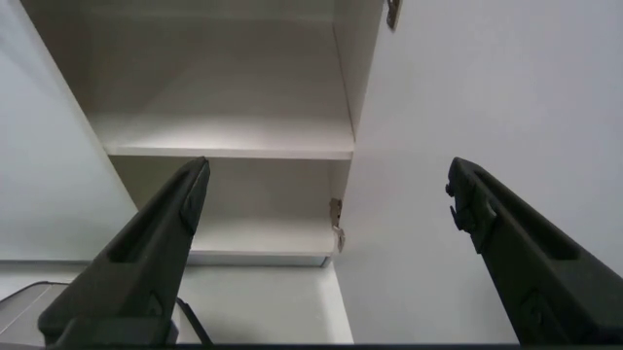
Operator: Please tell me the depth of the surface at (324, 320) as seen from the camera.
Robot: 67.2 cm.
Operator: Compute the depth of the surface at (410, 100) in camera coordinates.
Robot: 27.9 cm.
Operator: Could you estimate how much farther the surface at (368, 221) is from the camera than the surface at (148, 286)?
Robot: 34.7 cm.
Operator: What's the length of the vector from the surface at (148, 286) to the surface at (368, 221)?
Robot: 36.8 cm.
